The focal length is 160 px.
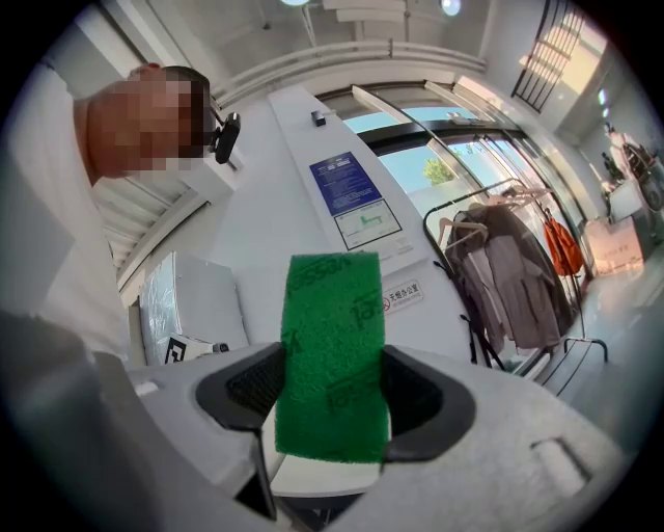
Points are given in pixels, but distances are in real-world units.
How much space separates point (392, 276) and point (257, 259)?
2.523 feet

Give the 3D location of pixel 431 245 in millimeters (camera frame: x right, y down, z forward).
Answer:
(498, -103, 705)

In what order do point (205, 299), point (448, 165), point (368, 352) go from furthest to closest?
point (448, 165)
point (205, 299)
point (368, 352)

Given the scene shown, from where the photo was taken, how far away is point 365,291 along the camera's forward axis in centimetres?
10.0

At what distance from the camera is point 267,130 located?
1238mm

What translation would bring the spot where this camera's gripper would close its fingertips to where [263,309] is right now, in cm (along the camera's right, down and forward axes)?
(-37.9, 18.5, 69.3)

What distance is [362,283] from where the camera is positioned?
102mm

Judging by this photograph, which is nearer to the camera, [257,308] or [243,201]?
[257,308]

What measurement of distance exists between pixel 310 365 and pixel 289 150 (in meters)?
1.423

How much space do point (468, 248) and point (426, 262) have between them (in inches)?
11.19

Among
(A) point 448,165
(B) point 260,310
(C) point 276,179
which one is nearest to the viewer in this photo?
(B) point 260,310

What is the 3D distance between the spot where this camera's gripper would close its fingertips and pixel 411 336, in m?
0.725

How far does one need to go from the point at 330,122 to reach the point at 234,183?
3.234 ft

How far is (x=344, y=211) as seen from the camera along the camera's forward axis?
2.697ft

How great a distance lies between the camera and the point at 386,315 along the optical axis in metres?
0.707

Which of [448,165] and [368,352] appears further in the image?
[448,165]

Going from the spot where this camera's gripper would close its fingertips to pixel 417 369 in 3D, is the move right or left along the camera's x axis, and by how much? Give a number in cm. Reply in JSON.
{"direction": "right", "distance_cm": 4.4}

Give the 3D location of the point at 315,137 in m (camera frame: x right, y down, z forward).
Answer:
(-0.135, -1.036, 1.037)

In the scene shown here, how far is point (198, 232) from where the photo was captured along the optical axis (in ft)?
3.399

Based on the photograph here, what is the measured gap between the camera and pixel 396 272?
0.728 metres

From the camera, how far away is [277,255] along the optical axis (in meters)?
0.867

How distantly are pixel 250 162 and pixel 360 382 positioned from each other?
1.621 metres

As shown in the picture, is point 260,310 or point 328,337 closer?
point 328,337

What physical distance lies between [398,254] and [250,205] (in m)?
1.026

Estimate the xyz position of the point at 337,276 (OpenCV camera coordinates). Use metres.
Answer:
(0.003, 0.007, 0.104)

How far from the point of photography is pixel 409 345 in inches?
25.44

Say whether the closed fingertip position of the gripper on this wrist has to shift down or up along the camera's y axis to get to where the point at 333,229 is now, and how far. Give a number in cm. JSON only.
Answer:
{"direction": "up", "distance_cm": 25.0}
